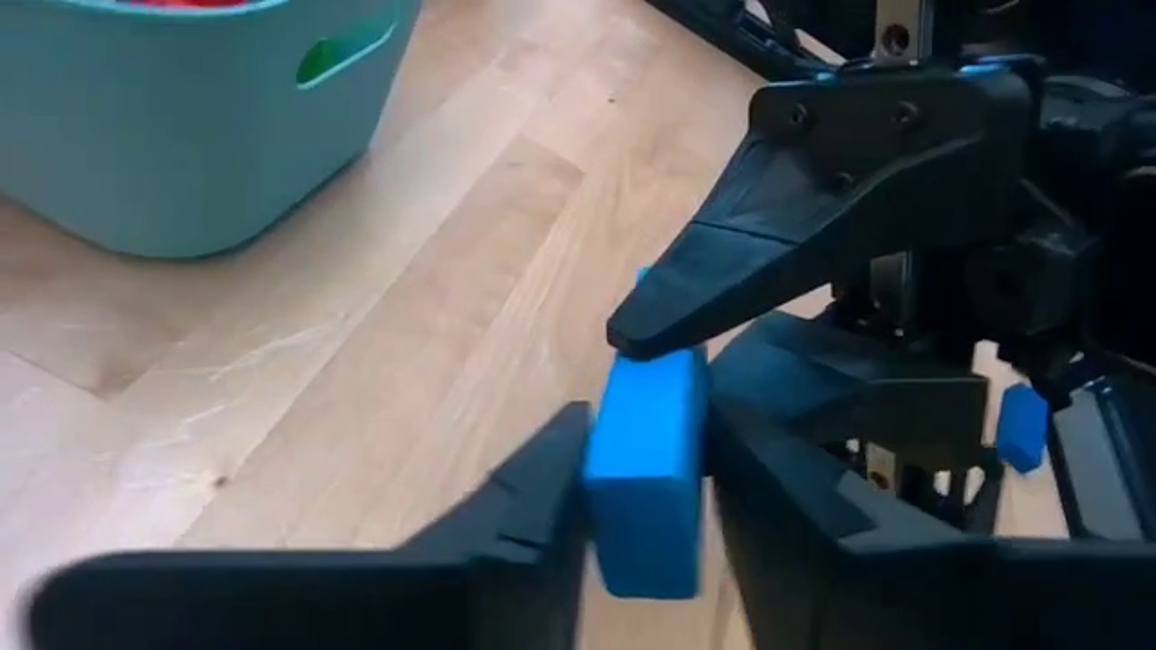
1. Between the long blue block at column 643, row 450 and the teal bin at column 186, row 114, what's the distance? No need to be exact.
The distance is about 0.17 metres.
